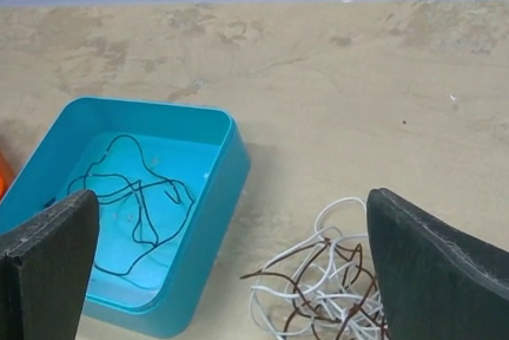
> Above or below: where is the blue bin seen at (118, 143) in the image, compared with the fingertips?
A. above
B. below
A.
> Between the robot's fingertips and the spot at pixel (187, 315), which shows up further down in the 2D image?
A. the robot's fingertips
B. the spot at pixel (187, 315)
B.
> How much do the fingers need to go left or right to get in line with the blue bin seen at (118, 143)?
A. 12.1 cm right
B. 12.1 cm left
B.
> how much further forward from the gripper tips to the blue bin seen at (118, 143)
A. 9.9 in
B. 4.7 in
A.
